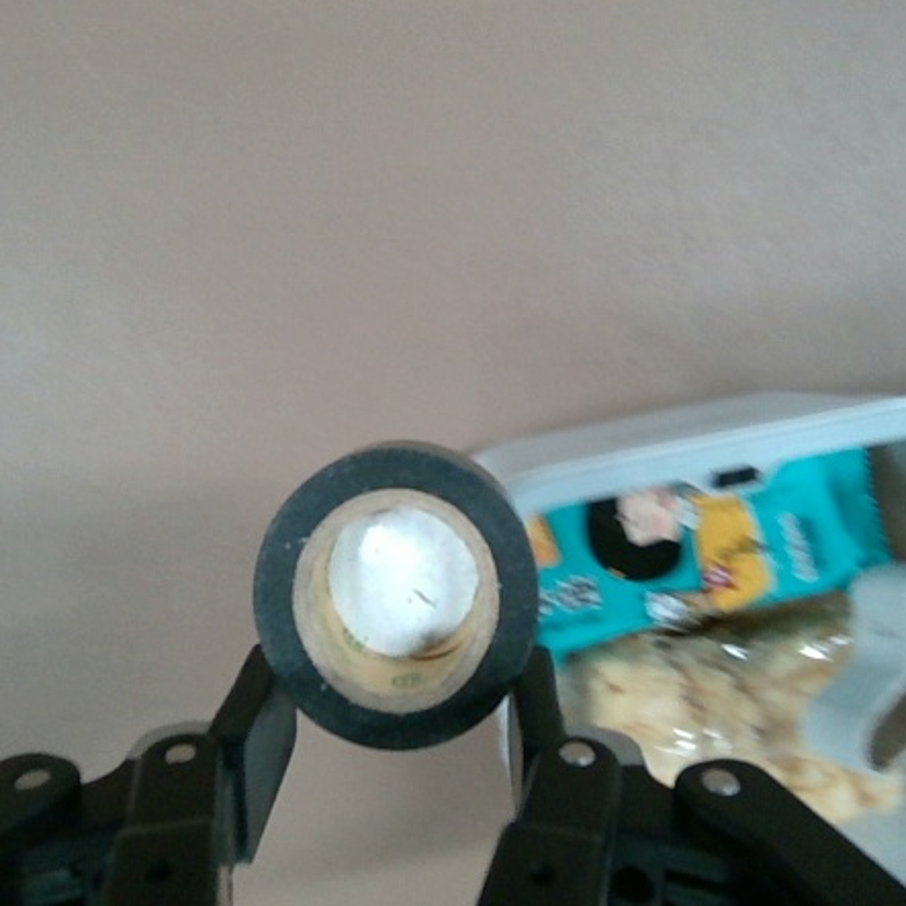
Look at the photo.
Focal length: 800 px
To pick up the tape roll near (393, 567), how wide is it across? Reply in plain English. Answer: The width of the tape roll near (393, 567) is 5.0 centimetres.
